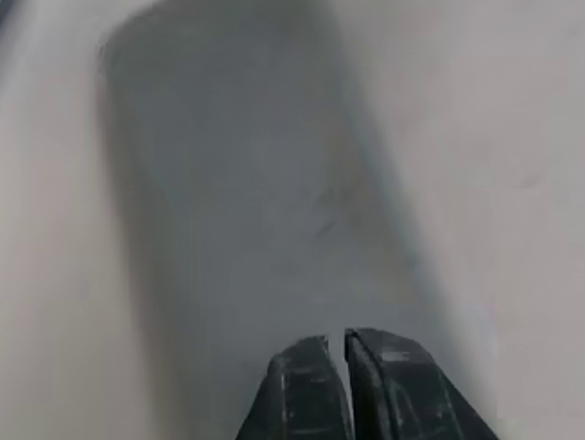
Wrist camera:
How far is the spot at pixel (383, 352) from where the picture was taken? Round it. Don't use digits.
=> Eight centimetres
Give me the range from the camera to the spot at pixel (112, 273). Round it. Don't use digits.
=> Seventeen centimetres
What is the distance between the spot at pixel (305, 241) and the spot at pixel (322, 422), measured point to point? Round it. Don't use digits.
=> Eight centimetres
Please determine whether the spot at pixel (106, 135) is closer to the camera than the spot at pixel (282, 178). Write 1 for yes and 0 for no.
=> 0
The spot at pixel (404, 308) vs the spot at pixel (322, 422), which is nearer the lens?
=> The spot at pixel (322, 422)
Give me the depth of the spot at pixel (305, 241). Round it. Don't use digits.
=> Fifteen centimetres
